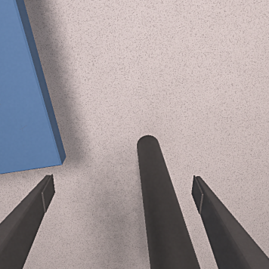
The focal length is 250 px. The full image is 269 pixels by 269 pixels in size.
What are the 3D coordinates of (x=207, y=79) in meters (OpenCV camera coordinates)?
(0.268, -0.199, 0.935)

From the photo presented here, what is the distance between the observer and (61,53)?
2.901ft

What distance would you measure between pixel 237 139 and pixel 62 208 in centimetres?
79.5

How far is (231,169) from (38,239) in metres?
0.91

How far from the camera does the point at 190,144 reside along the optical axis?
3.353 feet

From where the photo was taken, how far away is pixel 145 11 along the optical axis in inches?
33.42

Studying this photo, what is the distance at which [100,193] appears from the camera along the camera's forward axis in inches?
42.80

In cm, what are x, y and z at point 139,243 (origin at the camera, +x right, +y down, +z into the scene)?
(2.2, 51.3, 118.9)

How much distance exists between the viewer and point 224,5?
852 mm

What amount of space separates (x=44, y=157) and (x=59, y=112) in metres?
0.66

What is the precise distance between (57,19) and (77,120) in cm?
35.6

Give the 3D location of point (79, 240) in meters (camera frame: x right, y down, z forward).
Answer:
(-0.255, 0.491, 1.170)

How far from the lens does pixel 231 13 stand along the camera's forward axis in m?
0.86

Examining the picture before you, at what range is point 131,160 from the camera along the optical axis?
1.04 meters

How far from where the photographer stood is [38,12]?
32.94 inches

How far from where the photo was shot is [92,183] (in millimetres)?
1068

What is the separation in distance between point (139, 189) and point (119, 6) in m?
0.70
